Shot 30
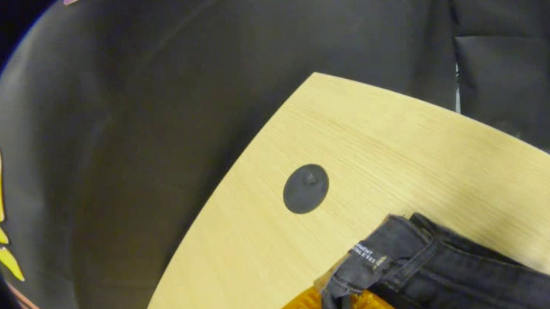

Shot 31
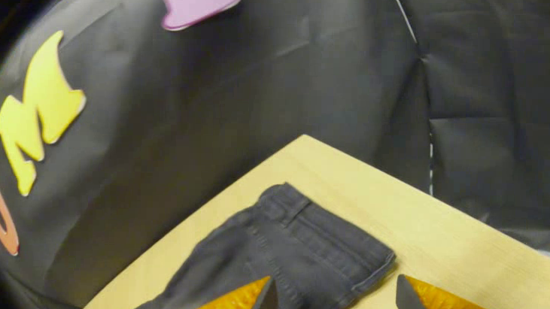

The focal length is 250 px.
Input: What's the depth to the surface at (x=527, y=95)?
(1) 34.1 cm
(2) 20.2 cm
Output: (1) 34.1 cm
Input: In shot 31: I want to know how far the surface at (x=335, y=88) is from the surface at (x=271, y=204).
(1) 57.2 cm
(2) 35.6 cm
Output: (2) 35.6 cm
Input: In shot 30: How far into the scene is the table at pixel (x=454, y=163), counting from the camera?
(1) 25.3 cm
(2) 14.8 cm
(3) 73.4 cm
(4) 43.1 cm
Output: (2) 14.8 cm
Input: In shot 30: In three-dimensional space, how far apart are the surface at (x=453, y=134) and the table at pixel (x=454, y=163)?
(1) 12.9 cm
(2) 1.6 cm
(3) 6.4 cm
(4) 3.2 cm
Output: (4) 3.2 cm
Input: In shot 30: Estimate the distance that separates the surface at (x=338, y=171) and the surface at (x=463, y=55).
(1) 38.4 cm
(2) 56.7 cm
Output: (2) 56.7 cm
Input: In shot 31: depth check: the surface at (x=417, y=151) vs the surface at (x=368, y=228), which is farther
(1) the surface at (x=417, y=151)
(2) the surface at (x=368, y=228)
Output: (1) the surface at (x=417, y=151)
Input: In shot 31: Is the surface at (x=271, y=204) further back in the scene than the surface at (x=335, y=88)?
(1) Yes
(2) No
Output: (2) No
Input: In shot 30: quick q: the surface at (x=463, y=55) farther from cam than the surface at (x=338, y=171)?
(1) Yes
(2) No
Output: (1) Yes
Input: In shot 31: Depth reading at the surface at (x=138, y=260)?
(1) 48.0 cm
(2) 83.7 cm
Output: (1) 48.0 cm
